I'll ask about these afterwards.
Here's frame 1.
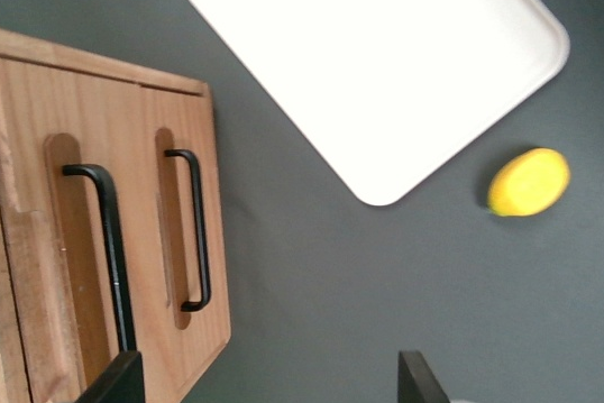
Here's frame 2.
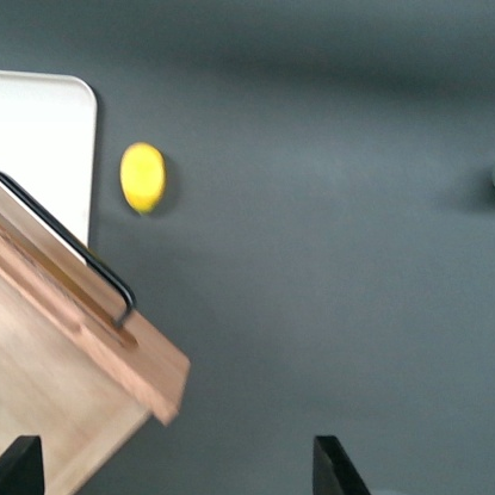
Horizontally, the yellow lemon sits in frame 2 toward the left.
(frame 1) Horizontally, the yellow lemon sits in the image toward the right.
